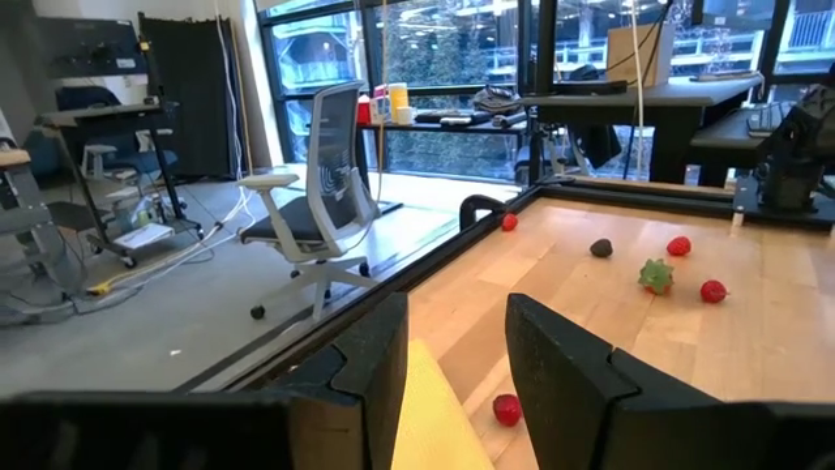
Horizontal side of the tan board at column 746, row 346 where the fingertips appear: left
Moving the tan board at column 746, row 346 over to the red fruit at column 505, row 404 requires a horizontal shift in the frame to the left.
